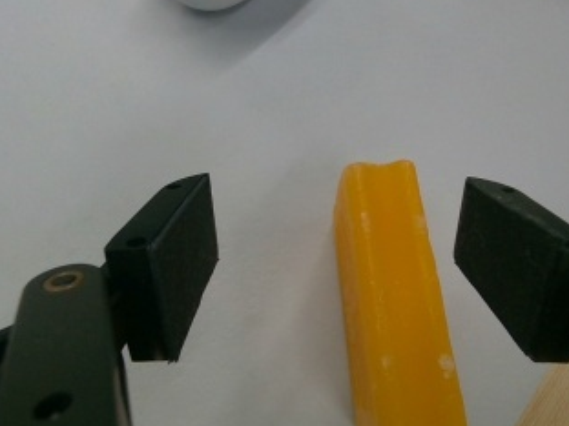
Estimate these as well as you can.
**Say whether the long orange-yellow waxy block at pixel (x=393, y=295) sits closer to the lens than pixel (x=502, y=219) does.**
No.

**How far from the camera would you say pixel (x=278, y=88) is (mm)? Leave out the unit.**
254

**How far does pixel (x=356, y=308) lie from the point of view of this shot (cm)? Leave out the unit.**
15.1

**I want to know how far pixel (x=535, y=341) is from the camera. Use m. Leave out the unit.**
0.077

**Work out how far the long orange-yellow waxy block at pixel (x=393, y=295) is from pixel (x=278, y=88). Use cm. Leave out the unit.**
16.5

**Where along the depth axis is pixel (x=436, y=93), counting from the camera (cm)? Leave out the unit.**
25.1

